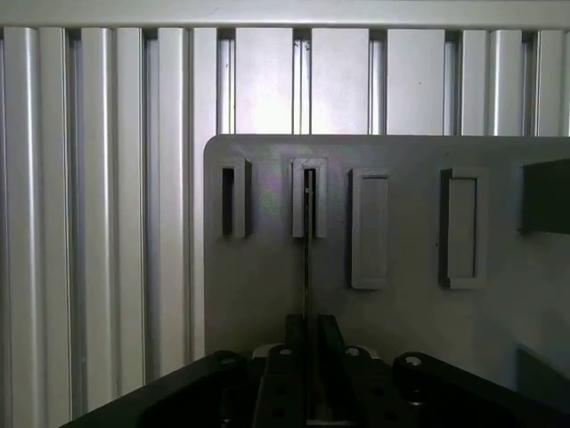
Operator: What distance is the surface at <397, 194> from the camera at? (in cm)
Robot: 17.6
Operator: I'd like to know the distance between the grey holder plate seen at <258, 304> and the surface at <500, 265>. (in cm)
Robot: 12.4
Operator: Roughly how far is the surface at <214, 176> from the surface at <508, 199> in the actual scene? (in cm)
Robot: 14.7
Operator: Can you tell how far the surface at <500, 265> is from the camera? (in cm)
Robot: 17.7
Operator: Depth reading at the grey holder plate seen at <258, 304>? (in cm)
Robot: 17.8
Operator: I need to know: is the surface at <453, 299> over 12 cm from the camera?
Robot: yes
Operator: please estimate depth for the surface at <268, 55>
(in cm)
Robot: 18.2
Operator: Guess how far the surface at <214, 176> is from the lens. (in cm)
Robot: 15.5
